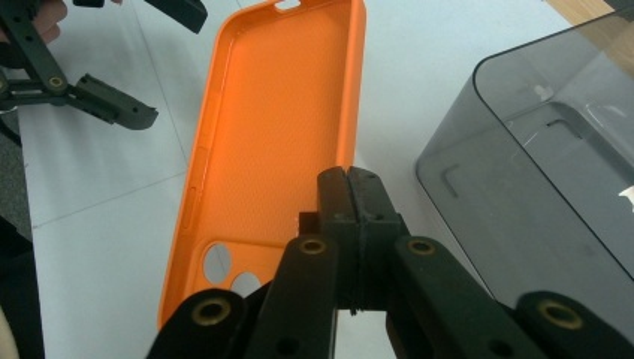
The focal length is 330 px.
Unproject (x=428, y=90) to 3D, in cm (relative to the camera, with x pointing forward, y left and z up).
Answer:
(28.1, -9.7, 7.6)

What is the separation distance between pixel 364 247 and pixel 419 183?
18.5cm

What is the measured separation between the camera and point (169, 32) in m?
0.292

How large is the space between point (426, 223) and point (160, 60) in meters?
0.256

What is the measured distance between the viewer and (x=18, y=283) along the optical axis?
294 mm

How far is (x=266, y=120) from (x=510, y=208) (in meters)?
0.130

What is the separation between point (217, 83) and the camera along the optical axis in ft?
0.510

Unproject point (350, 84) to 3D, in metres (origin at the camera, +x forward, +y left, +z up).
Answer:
(0.104, -0.011, 0.030)

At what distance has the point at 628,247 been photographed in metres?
0.228

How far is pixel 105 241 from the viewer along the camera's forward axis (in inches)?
8.45

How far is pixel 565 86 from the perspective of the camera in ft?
0.905

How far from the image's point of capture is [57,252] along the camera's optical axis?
210 mm

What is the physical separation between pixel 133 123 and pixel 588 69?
338mm

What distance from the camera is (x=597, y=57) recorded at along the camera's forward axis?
24.4 cm

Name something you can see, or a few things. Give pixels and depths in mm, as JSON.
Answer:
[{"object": "case", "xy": [275, 126], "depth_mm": 135}, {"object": "box", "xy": [540, 186], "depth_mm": 141}]

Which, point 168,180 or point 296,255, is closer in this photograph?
point 296,255

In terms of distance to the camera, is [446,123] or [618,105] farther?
[618,105]
